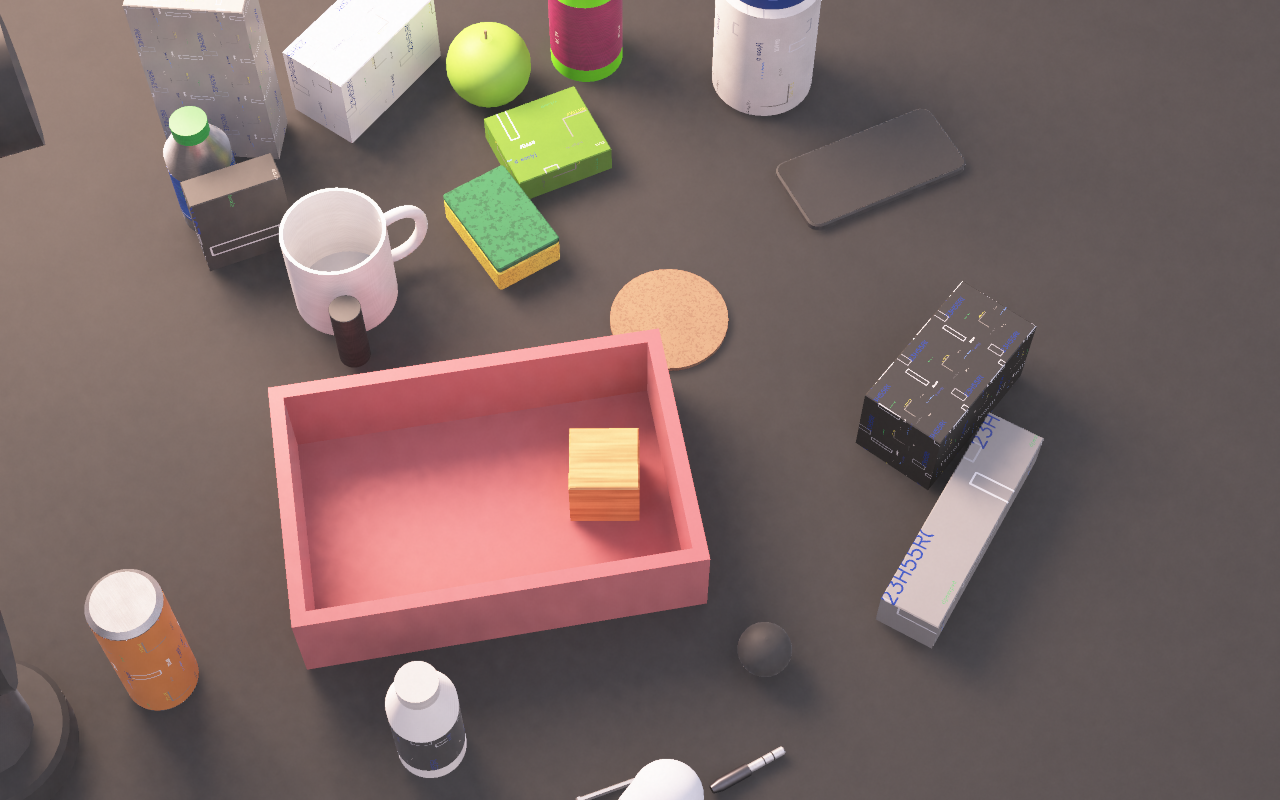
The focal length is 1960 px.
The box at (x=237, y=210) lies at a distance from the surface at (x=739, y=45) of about 0.43 metres.
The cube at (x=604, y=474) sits 1.46 metres from the camera.
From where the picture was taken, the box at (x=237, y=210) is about 1.57 metres away.
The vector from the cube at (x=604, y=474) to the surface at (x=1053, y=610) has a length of 0.35 metres.
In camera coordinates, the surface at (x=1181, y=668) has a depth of 1.44 metres.
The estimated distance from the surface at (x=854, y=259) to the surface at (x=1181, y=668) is 0.43 metres.
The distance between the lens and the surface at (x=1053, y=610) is 1.47 metres.
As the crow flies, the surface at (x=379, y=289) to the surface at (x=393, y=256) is 0.05 metres.
